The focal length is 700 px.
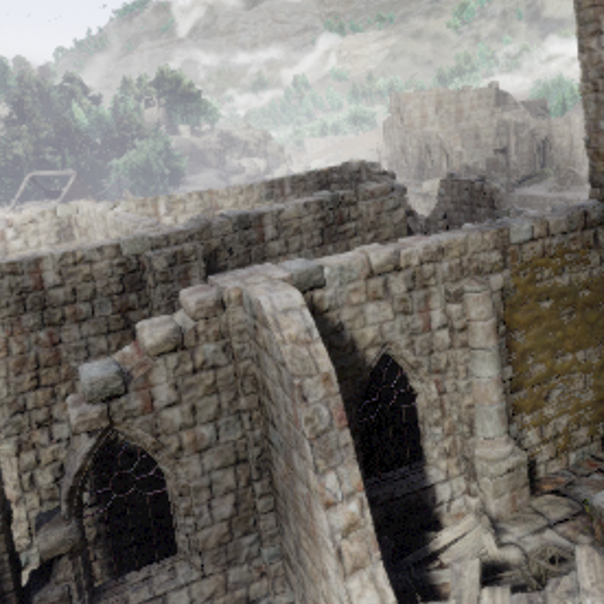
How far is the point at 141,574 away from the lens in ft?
44.4

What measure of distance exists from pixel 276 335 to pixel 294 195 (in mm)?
17255

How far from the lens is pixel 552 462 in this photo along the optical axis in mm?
16596

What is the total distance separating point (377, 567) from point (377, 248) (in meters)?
5.98

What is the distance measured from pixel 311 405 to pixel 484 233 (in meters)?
6.16

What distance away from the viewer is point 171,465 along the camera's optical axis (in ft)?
42.9

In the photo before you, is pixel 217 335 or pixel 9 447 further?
pixel 9 447

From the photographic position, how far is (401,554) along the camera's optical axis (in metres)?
14.7

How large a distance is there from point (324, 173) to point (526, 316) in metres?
14.6

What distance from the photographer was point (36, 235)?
2420 centimetres

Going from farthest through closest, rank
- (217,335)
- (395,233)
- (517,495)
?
1. (395,233)
2. (517,495)
3. (217,335)

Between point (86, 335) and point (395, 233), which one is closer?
point (86, 335)

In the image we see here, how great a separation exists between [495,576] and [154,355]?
7.21 m

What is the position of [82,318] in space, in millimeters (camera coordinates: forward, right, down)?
(15814, -4712, 263)

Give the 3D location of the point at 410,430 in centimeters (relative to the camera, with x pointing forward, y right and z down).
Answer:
(1971, 305, 343)

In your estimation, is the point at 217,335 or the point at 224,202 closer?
the point at 217,335

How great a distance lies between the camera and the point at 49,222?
24.3m

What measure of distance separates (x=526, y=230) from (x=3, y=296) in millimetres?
11152

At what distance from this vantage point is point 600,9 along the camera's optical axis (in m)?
15.1

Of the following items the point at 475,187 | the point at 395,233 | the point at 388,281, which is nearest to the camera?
the point at 388,281

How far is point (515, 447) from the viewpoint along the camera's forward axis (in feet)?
50.8

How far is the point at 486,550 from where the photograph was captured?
1398 centimetres

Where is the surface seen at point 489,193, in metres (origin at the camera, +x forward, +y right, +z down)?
(34.89, 9.66, -5.62)
